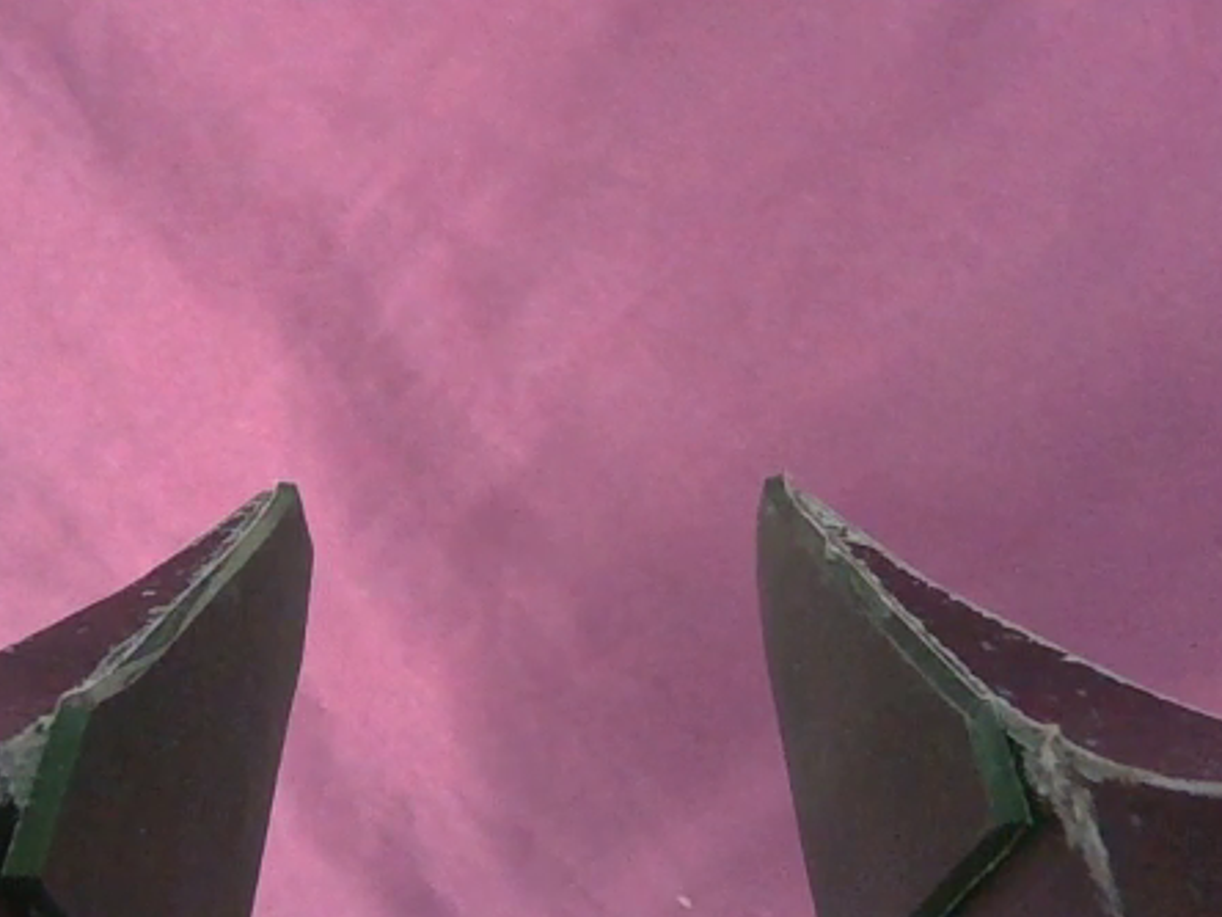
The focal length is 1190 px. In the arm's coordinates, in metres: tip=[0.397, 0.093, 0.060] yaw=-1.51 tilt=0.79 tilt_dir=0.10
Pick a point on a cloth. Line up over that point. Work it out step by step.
Cloth: pixel (510, 122)
Going straight down, the gripper lands at: (543, 452)
Gap right in the picture ≈ -0.006 m
Gap up in the picture ≈ 0.053 m
Picture right, in the arm's axes = (cos(yaw), sin(yaw)) = (cos(-1.51), sin(-1.51)) = (0.061, -0.998)
Picture up, in the arm's axes = (-sin(yaw), cos(yaw)) = (0.998, 0.061)
Move = gap right × picture right + gap up × picture up = -0.006 × (0.061, -0.998) + 0.053 × (0.998, 0.061) = (0.053, 0.009) m
Target = tip + move = (0.397, 0.093) + (0.053, 0.009) = (0.450, 0.102) m
Length of the move = √(0.053² + 0.009²) = 0.054 m
Already lined up (within 0.02 m)? 0.054 ≥ 0.02, so no
